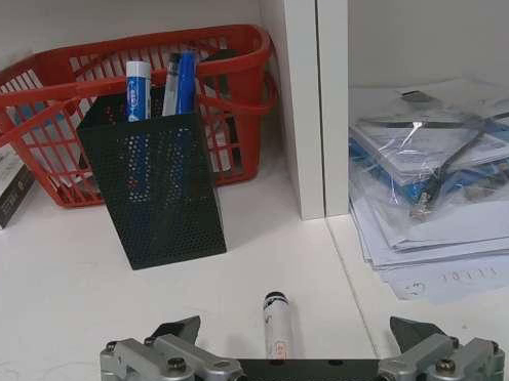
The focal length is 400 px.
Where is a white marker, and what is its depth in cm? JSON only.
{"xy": [278, 327], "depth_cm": 22.0}
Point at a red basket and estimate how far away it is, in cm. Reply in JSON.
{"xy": [36, 97], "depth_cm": 29.3}
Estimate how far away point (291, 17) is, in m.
0.238
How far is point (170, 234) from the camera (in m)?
0.283
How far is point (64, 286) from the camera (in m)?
0.291
